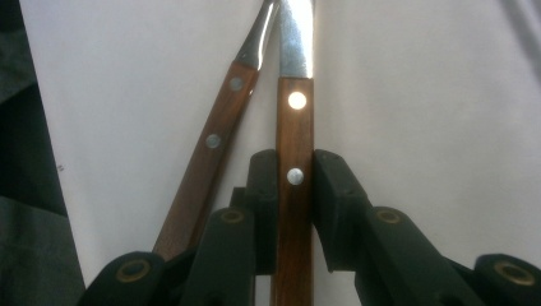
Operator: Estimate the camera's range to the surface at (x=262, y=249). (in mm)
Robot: Around 72 mm
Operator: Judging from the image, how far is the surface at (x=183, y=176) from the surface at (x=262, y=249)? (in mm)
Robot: Around 68 mm
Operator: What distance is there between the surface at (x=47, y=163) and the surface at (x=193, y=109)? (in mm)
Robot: Around 138 mm
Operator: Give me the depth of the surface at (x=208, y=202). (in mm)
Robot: Around 118 mm
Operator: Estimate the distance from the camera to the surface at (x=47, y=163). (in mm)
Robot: Around 193 mm
